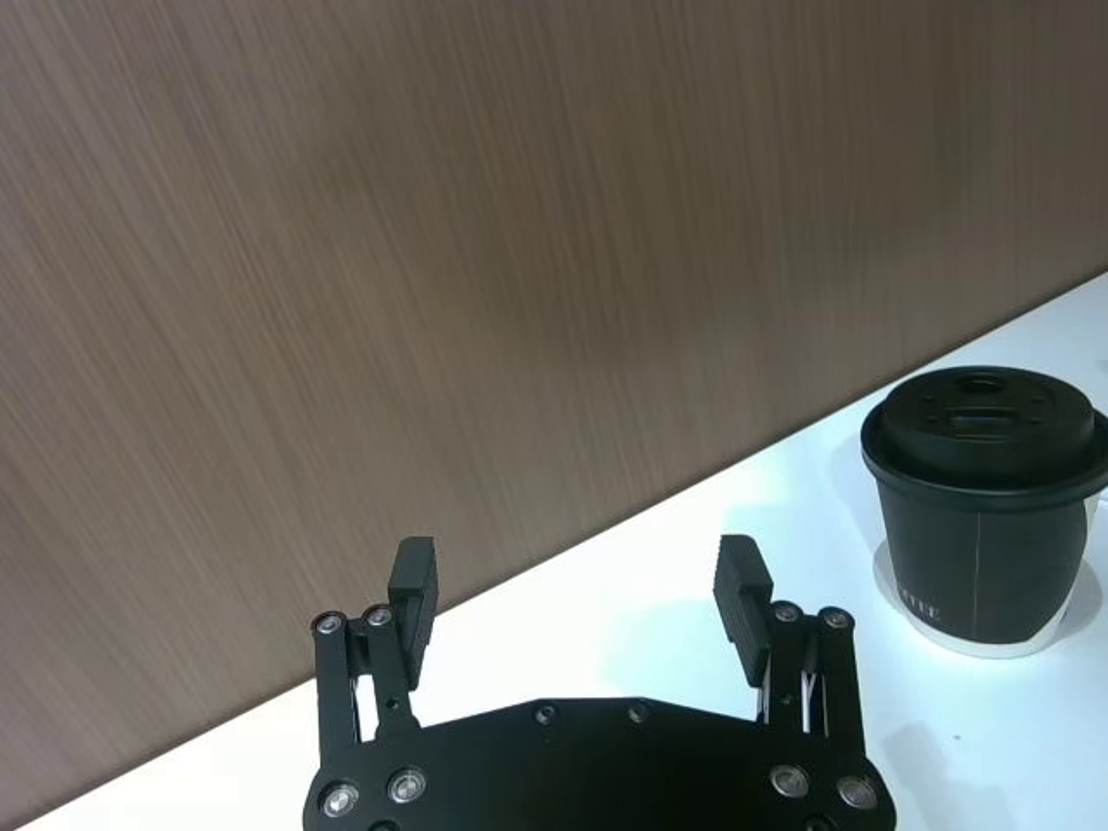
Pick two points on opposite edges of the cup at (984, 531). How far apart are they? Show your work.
Physical size: about 11.6 cm
Opposite edges: (984, 367), (984, 644)
Size in the image = 644 - 367 = 277 px
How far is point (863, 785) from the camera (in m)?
0.111
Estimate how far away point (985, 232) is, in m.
0.524
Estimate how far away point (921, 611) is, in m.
0.295
